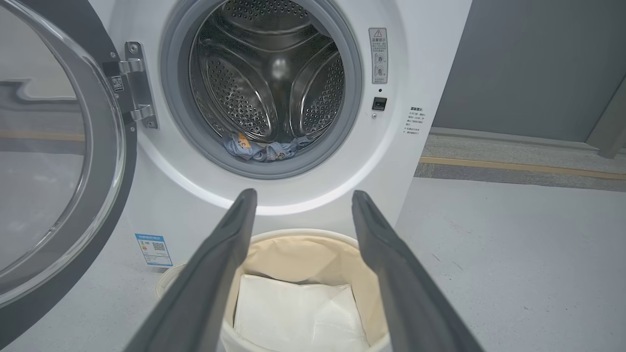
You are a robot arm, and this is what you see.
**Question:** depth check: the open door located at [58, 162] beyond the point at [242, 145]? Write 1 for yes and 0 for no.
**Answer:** 0

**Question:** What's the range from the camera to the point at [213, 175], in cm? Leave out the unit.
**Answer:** 52.2

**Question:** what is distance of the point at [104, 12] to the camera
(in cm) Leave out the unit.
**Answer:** 34.3

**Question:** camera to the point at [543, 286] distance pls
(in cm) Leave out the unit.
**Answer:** 75.5

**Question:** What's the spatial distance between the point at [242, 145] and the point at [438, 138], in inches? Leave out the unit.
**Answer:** 56.8

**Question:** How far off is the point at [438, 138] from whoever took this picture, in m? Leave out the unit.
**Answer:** 1.566

